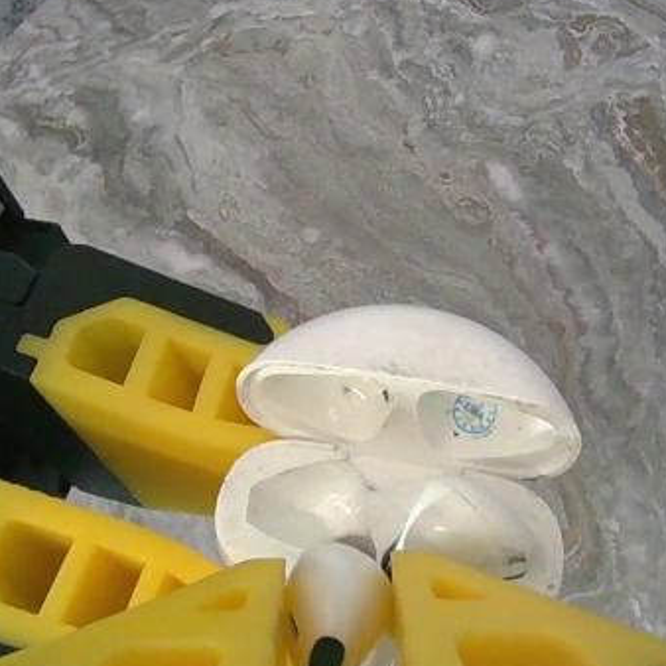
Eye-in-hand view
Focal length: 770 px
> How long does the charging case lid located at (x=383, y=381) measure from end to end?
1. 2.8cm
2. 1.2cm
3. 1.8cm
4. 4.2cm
4. 4.2cm
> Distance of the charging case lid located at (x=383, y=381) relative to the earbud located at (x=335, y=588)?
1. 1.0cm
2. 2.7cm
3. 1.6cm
2. 2.7cm
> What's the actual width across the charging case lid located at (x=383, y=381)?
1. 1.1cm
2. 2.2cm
2. 2.2cm
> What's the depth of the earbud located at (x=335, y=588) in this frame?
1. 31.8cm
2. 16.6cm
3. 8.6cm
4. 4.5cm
3. 8.6cm
